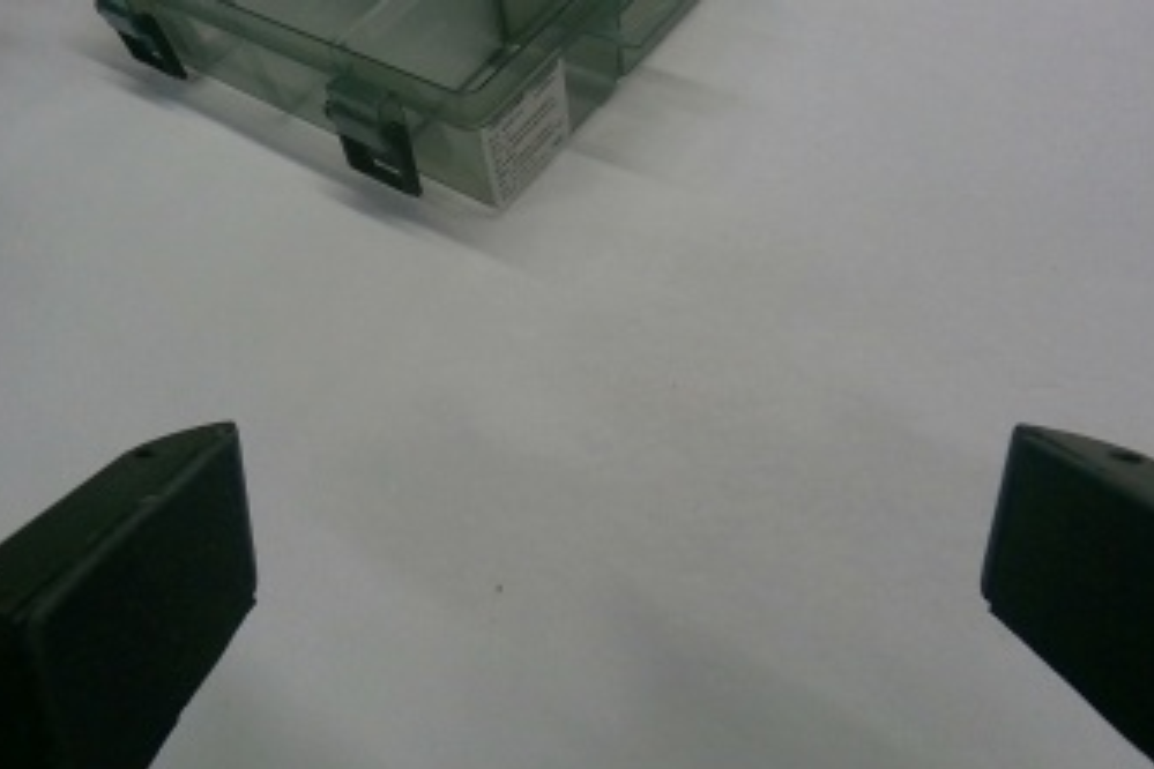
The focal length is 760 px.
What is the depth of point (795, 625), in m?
0.155
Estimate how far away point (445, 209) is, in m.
0.224
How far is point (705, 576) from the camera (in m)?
0.163
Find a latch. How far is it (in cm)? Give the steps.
Pixel: (362, 109)
Opposite edges: (350, 76), (397, 187)
Size in the image = √((397 − 350)² + (187 − 76)²) = 121 px
Real size ≈ 3.3 cm
Depth = focal length × real size ÷ size in the image = 760 × 3.3 ÷ 121 = 20.7 cm
